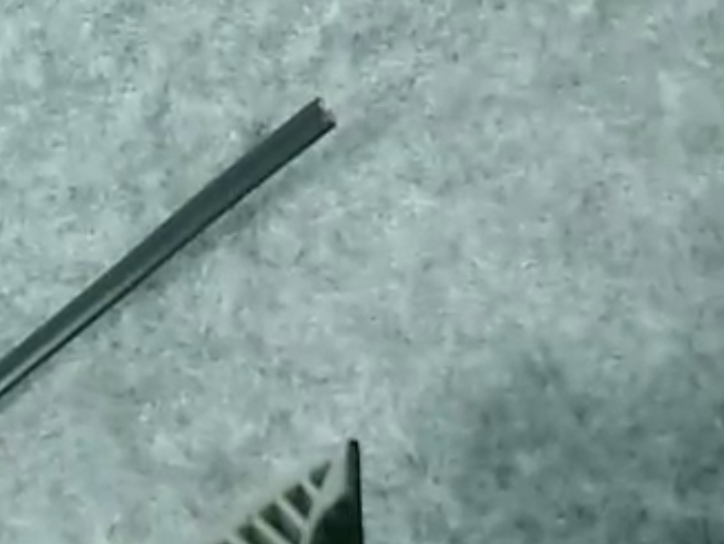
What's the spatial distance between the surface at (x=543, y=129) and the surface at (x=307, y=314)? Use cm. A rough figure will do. Approx. 4 cm
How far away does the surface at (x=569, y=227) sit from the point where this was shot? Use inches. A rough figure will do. Approx. 6 in
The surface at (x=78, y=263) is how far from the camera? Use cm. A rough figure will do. Approx. 16 cm
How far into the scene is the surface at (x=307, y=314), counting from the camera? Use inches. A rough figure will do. Approx. 6 in
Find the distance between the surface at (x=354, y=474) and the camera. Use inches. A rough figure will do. Approx. 5 in
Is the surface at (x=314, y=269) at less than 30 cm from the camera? Yes
